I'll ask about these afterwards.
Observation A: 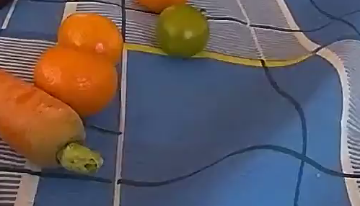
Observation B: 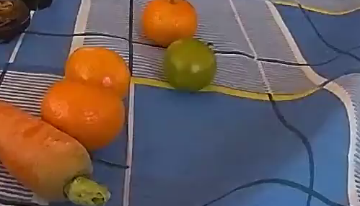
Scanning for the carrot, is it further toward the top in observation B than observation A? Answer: no
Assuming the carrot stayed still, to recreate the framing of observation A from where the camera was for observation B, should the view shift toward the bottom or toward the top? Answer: toward the bottom
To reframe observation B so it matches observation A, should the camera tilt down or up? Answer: down
